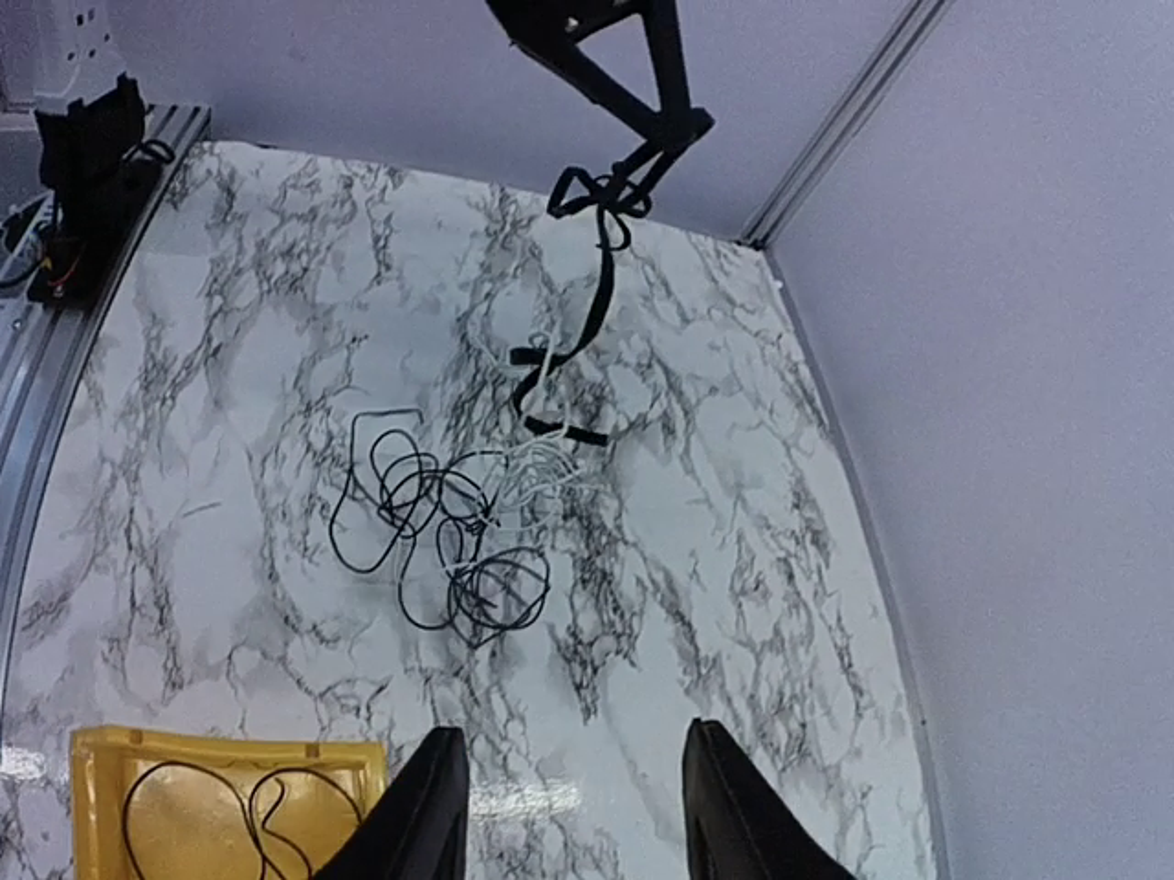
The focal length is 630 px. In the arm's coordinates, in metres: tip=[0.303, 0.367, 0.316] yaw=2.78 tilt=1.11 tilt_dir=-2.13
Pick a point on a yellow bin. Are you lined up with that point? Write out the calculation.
Yellow bin: at (197, 807)
Where the gripper would land, going straight down: (389, 798)
Gap right in the picture: about -0.113 m
Gap up in the picture: about -0.024 m
Picture right, in the arm's axes = (cos(yaw), sin(yaw)) = (cos(2.78), sin(2.78)) = (-0.935, 0.354)
Picture up, in the arm's axes = (-sin(yaw), cos(yaw)) = (-0.354, -0.935)
Move = gap right * picture right + gap up * picture up = -0.113 * (-0.935, 0.354) + (-0.024) * (-0.354, -0.935) = (0.114, -0.018) m
Goal = tip + move = (0.303, 0.367) + (0.114, -0.018) = (0.417, 0.349) m
Length of the move = sqrt(0.114^2 + (-0.018)^2) = 0.115 m
Lined up (within 0.02 m)? 0.115 >= 0.02, so no
